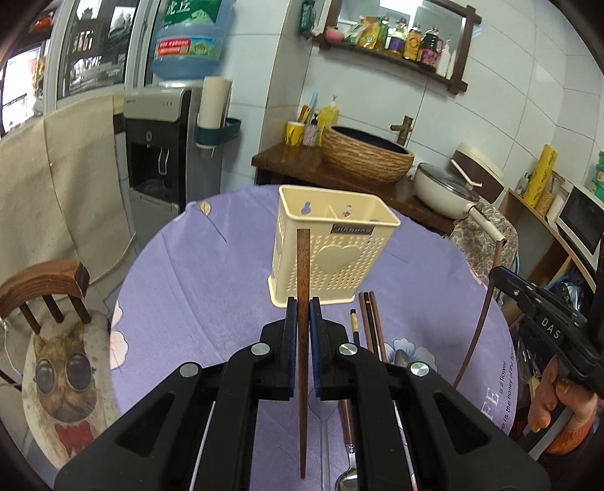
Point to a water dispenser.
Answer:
[159, 151]

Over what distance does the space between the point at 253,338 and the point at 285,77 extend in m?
0.943

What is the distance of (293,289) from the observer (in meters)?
0.307

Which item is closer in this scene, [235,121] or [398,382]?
[398,382]

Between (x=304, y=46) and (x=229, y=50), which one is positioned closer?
(x=229, y=50)

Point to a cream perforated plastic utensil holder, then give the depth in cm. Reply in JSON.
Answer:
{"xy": [332, 249], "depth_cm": 26.6}

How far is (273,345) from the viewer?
8.4 centimetres

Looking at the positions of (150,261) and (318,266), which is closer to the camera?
(318,266)

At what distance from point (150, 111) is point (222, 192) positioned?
0.516 m

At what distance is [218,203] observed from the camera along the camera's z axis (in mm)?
484

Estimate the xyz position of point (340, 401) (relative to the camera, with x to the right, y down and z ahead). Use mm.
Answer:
(45, 180, 219)

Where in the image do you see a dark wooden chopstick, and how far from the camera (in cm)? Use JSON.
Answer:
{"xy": [303, 272], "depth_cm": 11.3}

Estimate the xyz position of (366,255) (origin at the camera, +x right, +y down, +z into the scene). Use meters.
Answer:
(0.083, 0.014, 0.290)

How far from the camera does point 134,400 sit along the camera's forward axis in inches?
6.42

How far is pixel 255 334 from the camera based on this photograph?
0.918ft

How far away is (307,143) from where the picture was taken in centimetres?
102.7

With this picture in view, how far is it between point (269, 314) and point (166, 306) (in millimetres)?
147

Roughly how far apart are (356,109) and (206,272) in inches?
41.70

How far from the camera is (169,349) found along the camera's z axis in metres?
0.229

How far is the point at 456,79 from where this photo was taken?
701 millimetres
